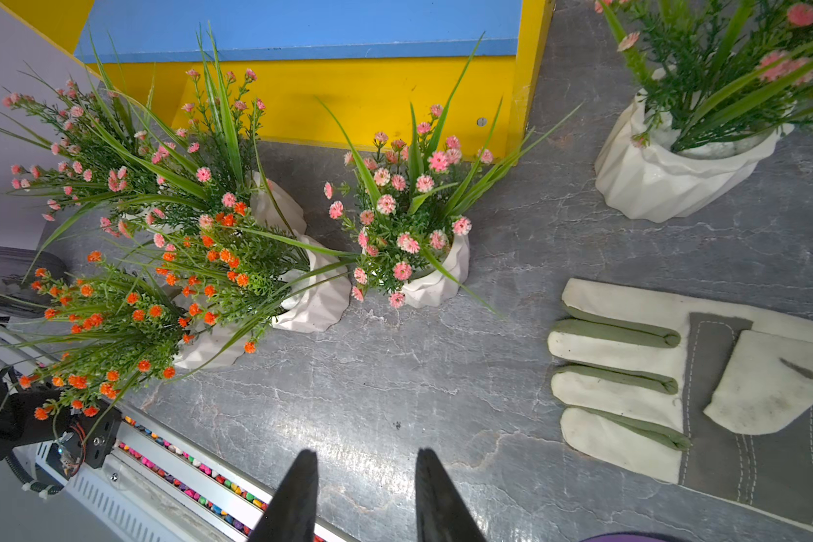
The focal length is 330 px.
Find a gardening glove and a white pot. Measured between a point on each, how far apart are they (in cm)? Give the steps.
Gardening glove: pixel (689, 386), depth ≈ 24.6 cm
White pot: pixel (430, 289), depth ≈ 26.6 cm
Difference across the image ≈ 20.4 cm
Depth difference = 26.6 - 24.6 = 2.0 cm
Straight-line distance = √(difference across the image² + depth difference²) = √(20.4² + 2.0²) = 20.5 cm
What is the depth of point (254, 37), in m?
0.277
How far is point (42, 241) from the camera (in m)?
0.583
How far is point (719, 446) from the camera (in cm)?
23.4
